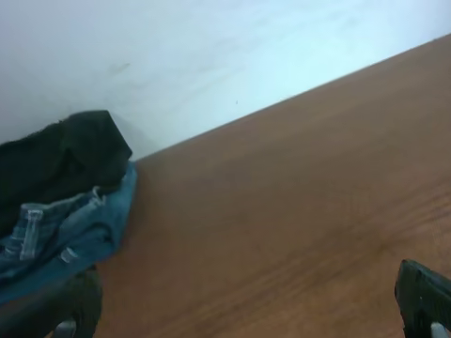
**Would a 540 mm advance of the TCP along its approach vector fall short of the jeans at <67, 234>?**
Nope.

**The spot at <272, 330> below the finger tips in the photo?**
Yep.

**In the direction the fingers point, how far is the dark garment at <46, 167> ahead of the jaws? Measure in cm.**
Roughly 30.2 cm.

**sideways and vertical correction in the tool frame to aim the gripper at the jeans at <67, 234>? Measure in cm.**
23.3 cm left; 17.0 cm down.

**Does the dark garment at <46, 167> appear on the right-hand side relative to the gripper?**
Nope.

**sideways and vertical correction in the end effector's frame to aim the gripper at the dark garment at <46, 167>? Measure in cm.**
28.1 cm left; 10.8 cm down.

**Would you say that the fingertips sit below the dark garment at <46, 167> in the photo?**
Yep.

